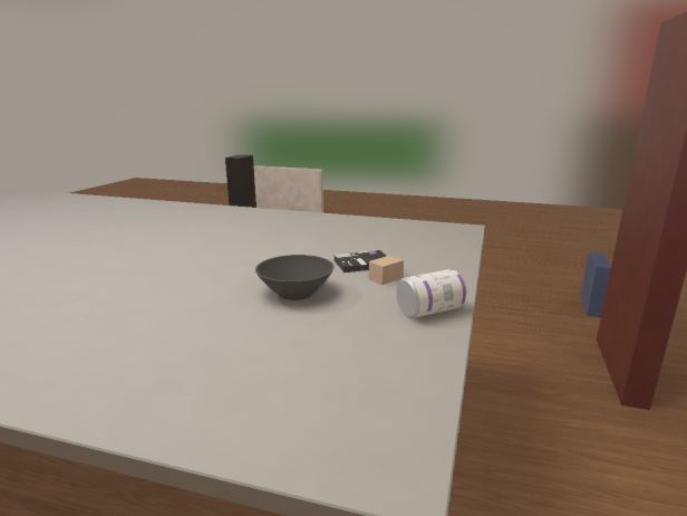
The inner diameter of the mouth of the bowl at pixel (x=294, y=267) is 14.6 centimeters.
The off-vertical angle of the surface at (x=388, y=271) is 1°.
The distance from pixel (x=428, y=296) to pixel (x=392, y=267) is 19.9 centimeters.
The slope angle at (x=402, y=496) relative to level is 0°.
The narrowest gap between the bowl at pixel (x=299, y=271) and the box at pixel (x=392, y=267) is 9.3 centimeters.
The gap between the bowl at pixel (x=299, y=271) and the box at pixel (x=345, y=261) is 8.5 centimeters.
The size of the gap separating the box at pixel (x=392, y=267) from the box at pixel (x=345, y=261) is 2.9 centimeters.
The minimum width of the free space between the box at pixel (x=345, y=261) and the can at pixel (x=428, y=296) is 19.8 centimeters.
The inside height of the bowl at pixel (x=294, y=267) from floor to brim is 5.2 centimeters.
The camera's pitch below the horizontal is 19°.
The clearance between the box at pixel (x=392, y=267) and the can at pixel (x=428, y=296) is 11.5 centimeters.
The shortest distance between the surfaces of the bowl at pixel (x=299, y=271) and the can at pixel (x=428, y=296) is 13.3 centimeters.
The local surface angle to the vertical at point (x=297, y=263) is 33°.
